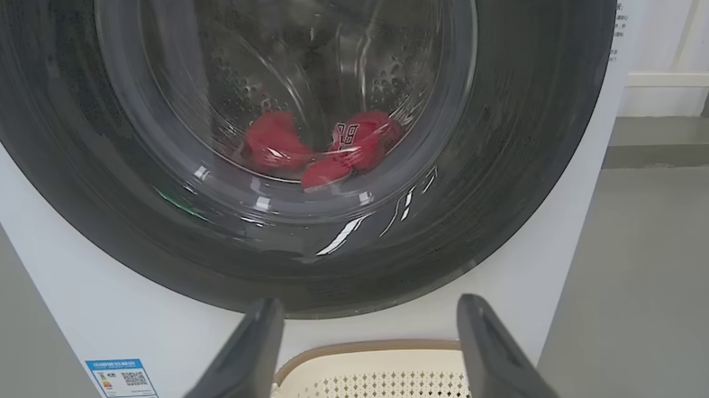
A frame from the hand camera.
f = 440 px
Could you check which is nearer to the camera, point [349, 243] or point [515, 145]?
point [515, 145]

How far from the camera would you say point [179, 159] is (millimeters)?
430

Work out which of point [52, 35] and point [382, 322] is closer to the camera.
point [52, 35]

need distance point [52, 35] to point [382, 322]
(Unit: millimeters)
422

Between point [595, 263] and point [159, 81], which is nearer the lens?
point [159, 81]

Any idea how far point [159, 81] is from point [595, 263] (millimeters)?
840

